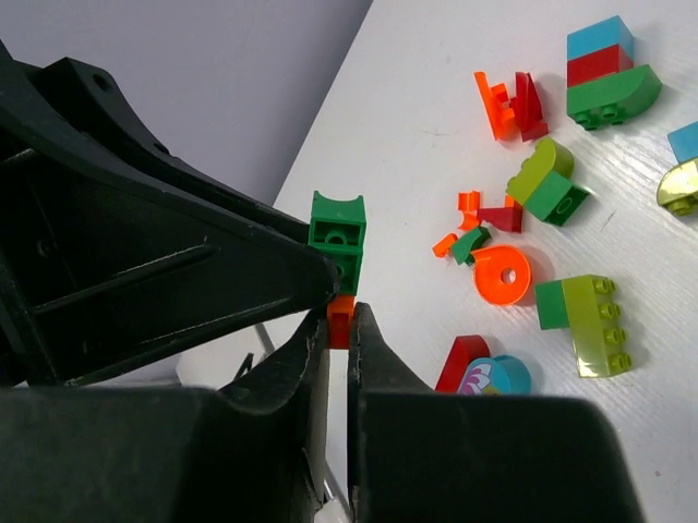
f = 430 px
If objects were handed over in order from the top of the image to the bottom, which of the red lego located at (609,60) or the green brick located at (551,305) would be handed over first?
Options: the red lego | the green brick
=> the red lego
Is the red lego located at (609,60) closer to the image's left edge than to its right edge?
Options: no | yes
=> no
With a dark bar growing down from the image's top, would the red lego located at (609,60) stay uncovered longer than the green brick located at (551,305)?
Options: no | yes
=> no
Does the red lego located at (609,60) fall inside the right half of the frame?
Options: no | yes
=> yes
